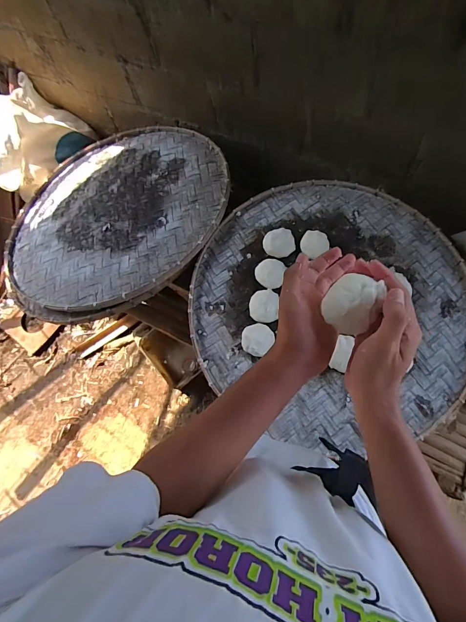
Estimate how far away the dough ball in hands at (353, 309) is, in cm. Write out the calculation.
Endpoints: (363, 274), (339, 334)
Physical span ~ 7.1 cm
Span in pixels = sqrt((363 - 339)**2 + (334 - 274)**2) = 65 px
Focal length ~ 330 px
Depth = focal length * physical span / span in pixels = 330 * 7.1 / 65 = 36.0 cm
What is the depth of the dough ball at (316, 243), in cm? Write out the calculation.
Endpoints: (299, 244), (330, 244)
Physical span ~ 8.3 cm
Span in pixels = 330 - 299 = 31 px
Depth = focal length * physical span / span in pixels = 330 * 8.3 / 31 = 88.4 cm
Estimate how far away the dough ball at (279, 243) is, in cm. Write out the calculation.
Endpoints: (262, 243), (295, 243)
Physical span ~ 9.0 cm
Span in pixels = 295 - 262 = 33 px
Depth = focal length * physical span / span in pixels = 330 * 9.0 / 33 = 90.0 cm
